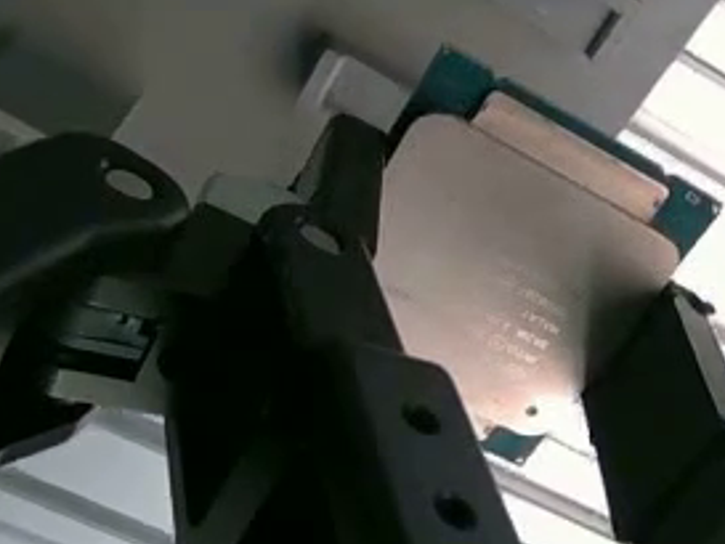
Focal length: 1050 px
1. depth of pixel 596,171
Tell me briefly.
13.6 centimeters, roughly.
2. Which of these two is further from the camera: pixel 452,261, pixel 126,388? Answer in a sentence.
That's pixel 452,261.
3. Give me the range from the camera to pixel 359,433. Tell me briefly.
Roughly 8.1 centimeters.
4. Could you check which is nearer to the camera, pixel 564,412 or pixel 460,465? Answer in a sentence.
Pixel 460,465 is nearer the lens.
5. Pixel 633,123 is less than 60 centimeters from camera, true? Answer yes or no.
Yes
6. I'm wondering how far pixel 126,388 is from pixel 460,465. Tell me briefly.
About 4.0 centimeters, straight-line.
